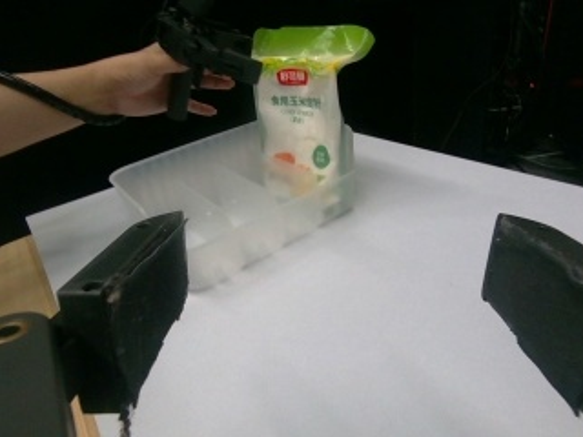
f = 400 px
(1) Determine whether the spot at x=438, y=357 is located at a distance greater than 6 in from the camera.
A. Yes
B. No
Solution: A.
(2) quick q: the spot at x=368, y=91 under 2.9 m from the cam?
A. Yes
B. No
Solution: A.
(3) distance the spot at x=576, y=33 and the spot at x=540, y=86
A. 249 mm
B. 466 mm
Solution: A.
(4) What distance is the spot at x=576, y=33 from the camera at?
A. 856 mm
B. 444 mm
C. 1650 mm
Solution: C.
